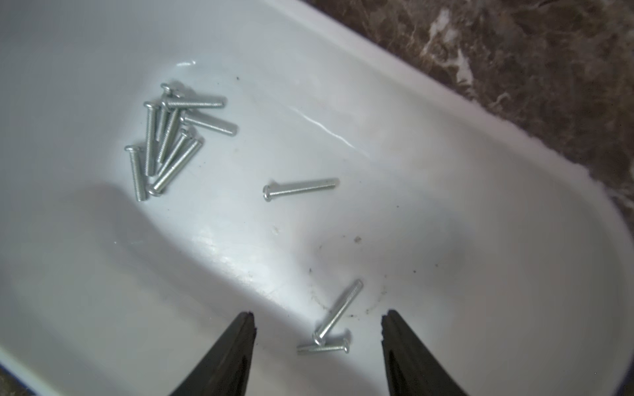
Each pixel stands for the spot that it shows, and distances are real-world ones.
distance point (237, 322) to point (420, 174):
120 mm
distance point (207, 236) to point (200, 188):
29 mm
distance point (512, 251) to point (425, 73):
111 mm
point (512, 251) camera distance:
131 mm
point (237, 322) depth (from camera):
86 mm
